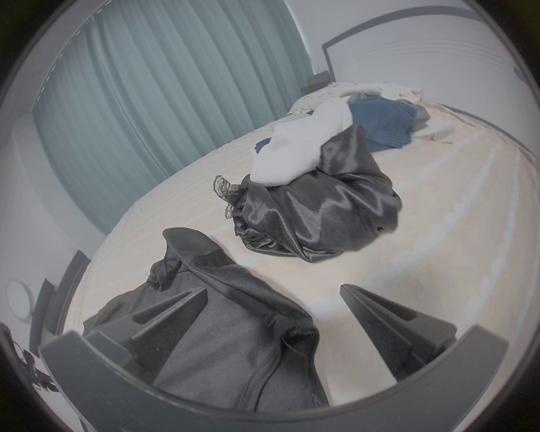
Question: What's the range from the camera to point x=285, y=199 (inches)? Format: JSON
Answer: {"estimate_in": 5.9}

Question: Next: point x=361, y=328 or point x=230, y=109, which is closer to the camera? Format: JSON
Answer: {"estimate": "point x=361, y=328"}

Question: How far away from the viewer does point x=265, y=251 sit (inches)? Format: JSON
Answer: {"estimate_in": 6.0}

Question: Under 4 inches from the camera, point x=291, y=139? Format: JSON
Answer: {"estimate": false}

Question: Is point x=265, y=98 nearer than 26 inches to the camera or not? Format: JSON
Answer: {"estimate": false}

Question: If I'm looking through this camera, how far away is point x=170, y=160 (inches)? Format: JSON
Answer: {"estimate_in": 47.6}

